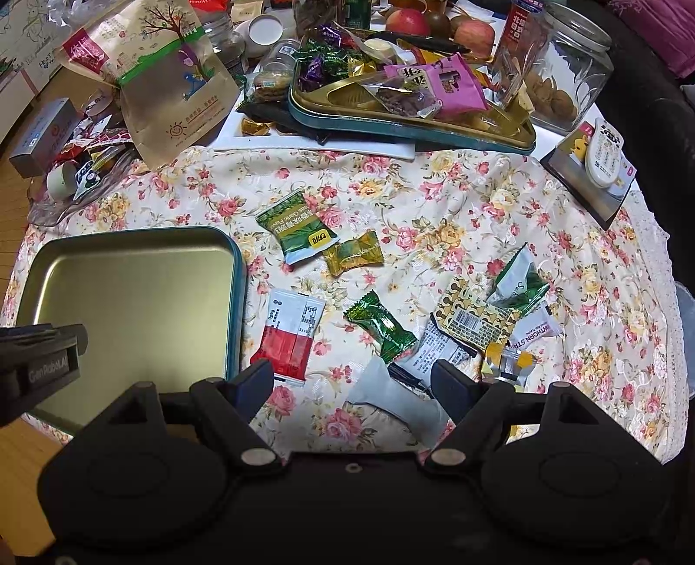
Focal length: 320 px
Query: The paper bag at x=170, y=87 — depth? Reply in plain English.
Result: 0.273 m, roughly.
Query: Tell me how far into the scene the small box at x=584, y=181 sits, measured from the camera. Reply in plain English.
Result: It's about 0.316 m away.
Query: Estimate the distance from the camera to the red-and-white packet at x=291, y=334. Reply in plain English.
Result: It's roughly 0.254 m from the lens.
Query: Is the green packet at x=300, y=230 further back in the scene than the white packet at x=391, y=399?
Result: yes
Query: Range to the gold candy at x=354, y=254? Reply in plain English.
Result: It's about 0.275 m away.
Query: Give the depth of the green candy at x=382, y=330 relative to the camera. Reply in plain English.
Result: The depth is 0.254 m.
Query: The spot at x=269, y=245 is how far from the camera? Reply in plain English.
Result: Somewhere near 0.294 m.
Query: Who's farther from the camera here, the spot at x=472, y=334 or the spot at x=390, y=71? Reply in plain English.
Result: The farther one is the spot at x=390, y=71.
